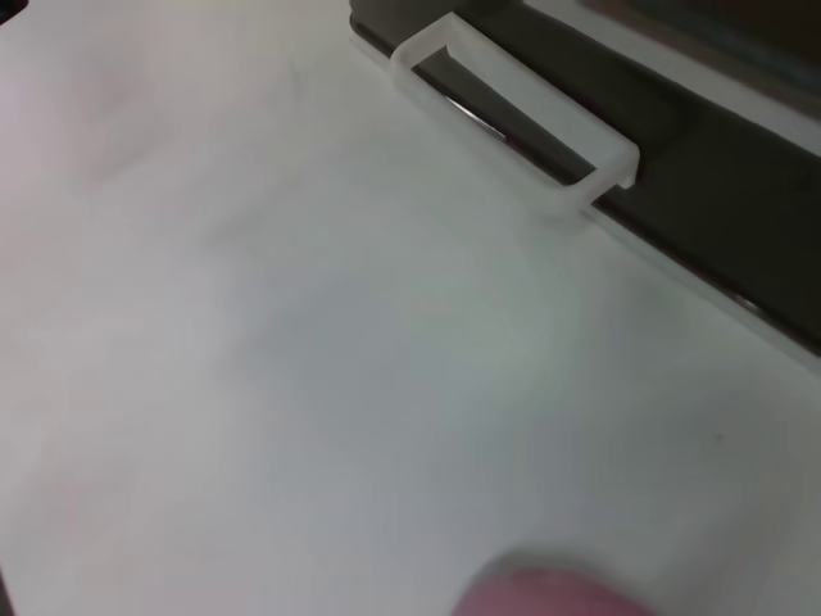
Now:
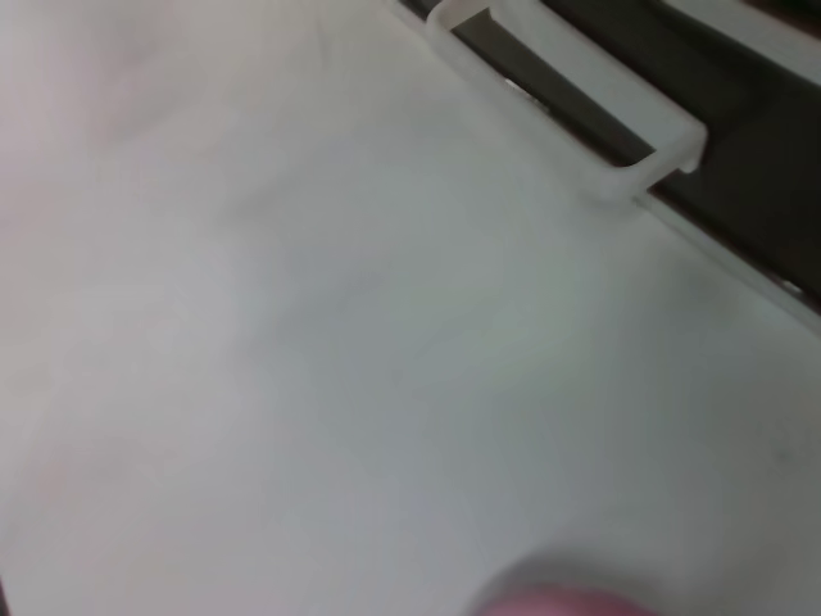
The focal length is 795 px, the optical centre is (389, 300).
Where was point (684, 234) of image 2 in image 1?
[632, 245]
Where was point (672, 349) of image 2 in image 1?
[628, 351]
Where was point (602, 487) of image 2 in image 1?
[572, 480]
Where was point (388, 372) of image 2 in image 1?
[370, 389]
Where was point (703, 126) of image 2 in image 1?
[636, 147]
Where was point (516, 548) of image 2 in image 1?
[497, 543]
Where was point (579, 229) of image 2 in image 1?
[538, 246]
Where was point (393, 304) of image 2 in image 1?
[371, 325]
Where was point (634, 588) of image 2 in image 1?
[606, 571]
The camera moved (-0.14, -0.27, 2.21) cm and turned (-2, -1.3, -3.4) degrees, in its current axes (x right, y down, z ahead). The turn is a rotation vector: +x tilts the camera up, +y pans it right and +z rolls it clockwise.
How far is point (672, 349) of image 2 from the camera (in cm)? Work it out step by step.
In image 1: (628, 351)
Lens distortion: small
Without the rotation = (628, 351) rotated by (2, 1.3, 3.4) degrees = (645, 338)
Parallax in x = 645 − 672 = -27 px
Pixels from centre = 645 − 389 = 256 px
Depth = (focal length × move right − pixels from centre × move ahead) / parallax = (795 × (-0.14) − 256 × 2.21) / (-27) = (-111.3 − 565.76) / (-27) = -677.06 / (-27) = 25.1 cm
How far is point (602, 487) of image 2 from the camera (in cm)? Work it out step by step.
In image 1: (572, 480)
Lens distortion: small
Without the rotation = (572, 480) rotated by (2, 1.3, 3.4) degrees = (579, 463)
Parallax in y = 463 − 487 = -24 px
Pixels from centre = 463 − 300 = 163 px
Depth = (focal length × move down − pixels from centre × move ahead) / parallax = (795 × (-0.27) − 163 × 2.21) / (-24) = (-214.65 − 360.23) / (-24) = -574.88 / (-24) = 24.0 cm
